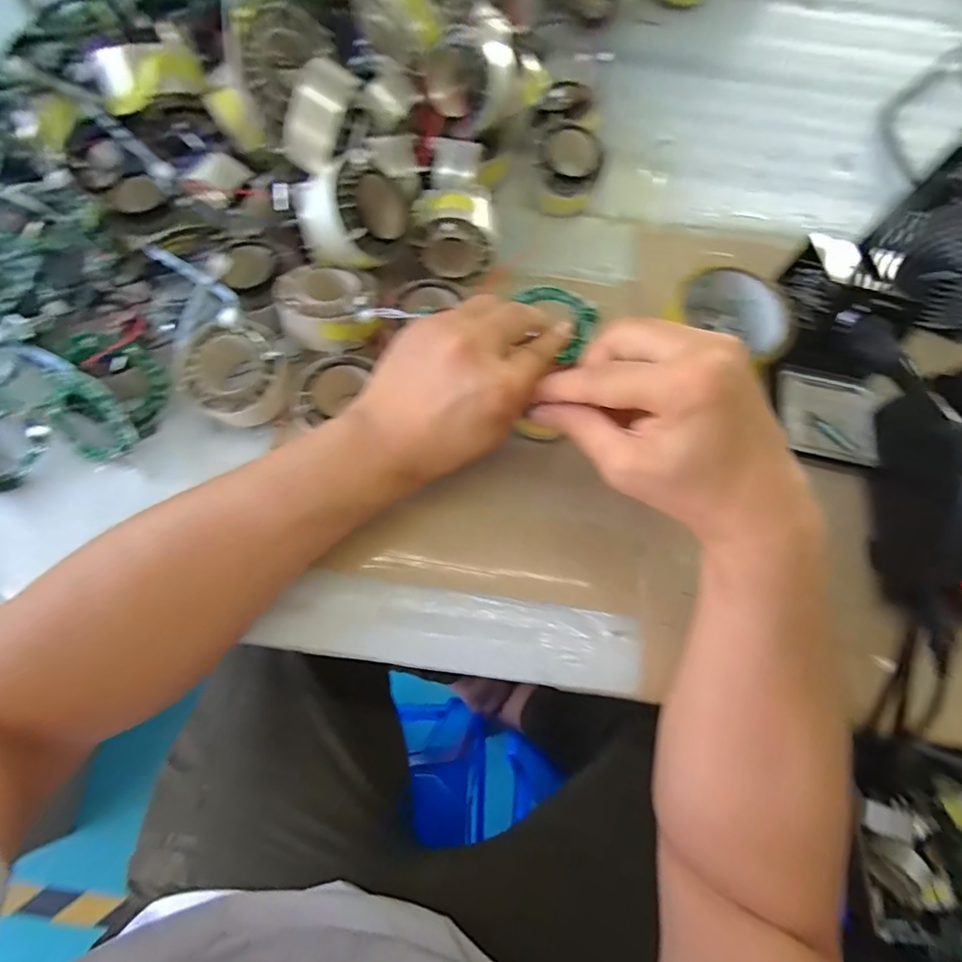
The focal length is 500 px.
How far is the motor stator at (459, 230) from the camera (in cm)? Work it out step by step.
Edges: (454, 189), (455, 281)
Real size ≈ 7.0 cm
Size in the image = √((455 − 454)² + (281 − 189)²) = 92 px
Distance from the camera = focal length × real size ÷ size in the image = 500 × 7.0 ÷ 92 = 38.0 cm
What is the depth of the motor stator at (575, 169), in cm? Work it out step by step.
Edges: (571, 122), (571, 216)
Real size ≈ 8.0 cm
Size in the image = 216 − 122 = 94 px
Distance from the camera = focal length × real size ÷ size in the image = 500 × 8.0 ÷ 94 = 42.6 cm
